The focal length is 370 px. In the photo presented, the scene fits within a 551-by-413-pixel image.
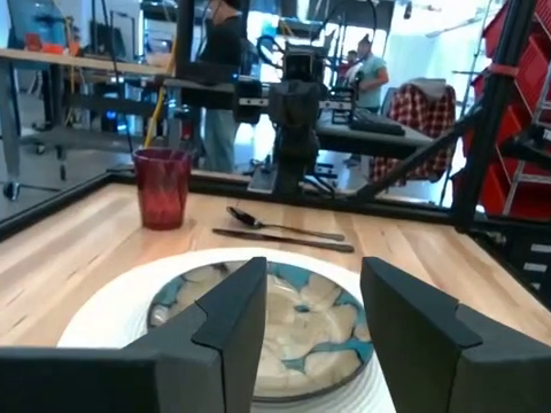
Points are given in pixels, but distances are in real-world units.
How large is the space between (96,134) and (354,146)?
2818 millimetres

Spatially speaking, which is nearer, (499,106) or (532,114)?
(499,106)

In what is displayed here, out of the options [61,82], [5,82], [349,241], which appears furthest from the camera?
[61,82]

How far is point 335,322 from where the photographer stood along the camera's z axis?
379mm

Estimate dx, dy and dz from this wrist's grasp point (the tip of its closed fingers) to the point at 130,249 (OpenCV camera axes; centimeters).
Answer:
(-21.2, 3.9, 40.4)

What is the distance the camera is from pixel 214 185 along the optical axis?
0.799 metres

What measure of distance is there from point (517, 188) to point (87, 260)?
2.071 metres

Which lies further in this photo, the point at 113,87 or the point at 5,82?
the point at 113,87

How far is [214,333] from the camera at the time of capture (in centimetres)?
6.3

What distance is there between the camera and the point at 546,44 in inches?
77.63

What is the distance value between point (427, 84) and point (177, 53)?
7.105 ft

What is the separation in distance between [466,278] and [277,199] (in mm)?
383

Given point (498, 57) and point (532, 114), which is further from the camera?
point (532, 114)

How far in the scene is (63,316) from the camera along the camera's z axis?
0.371 m

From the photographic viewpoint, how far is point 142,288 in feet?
1.382

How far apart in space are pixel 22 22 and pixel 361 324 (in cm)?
421.5

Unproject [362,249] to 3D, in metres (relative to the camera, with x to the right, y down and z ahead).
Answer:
(0.139, 0.069, 0.593)

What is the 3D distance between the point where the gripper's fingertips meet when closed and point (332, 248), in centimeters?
47.9

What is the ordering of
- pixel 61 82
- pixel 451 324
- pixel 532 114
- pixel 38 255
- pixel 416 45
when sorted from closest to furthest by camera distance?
1. pixel 451 324
2. pixel 38 255
3. pixel 532 114
4. pixel 61 82
5. pixel 416 45

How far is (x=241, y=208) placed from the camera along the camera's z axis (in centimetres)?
72.2

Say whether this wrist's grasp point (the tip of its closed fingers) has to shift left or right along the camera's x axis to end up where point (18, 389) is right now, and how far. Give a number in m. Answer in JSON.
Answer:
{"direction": "left", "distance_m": 0.037}

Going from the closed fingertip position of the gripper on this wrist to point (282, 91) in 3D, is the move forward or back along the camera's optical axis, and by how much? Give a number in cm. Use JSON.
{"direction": "forward", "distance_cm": 42.5}

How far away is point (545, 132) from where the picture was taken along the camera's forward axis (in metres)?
0.700

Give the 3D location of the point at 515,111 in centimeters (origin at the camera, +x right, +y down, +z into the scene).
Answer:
(138.7, -54.6, 209.6)

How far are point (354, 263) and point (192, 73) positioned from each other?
30.15 inches

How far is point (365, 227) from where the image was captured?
68.5cm

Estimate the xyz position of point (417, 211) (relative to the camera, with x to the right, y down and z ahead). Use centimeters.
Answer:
(29.5, 1.1, 76.4)
